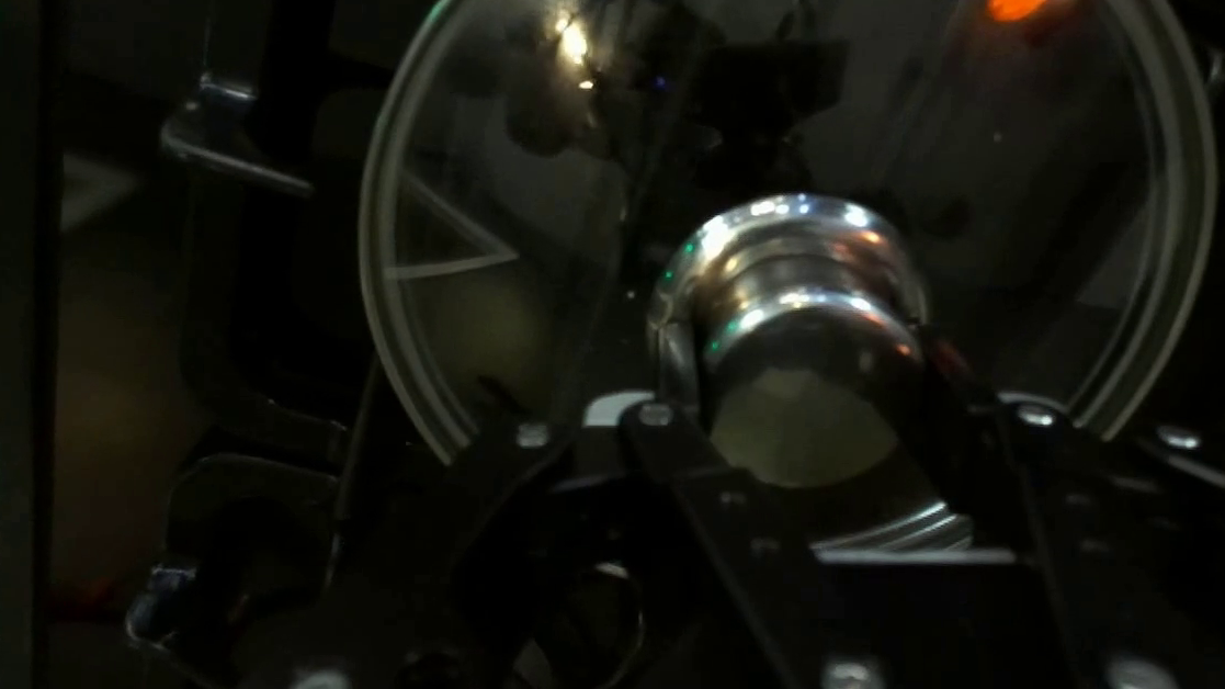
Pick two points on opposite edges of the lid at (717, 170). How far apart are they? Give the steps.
Actual span ≈ 18.2 cm
Edge pixels: (365, 184), (1212, 151)
Apparent span = √((1212 − 365)² + (184 − 151)²) = 848 px
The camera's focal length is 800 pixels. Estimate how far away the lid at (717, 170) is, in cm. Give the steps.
Distance from the camera = focal length × actual span / apparent span = 800 × 18.2 / 848 = 17.2 cm
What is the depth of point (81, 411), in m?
0.300
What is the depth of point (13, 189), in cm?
25.4
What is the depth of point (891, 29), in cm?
17.4
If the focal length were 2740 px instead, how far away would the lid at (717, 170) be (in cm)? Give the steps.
Distance from the camera = focal length × actual span / apparent span = 2740 × 18.2 / 848 = 58.8 cm
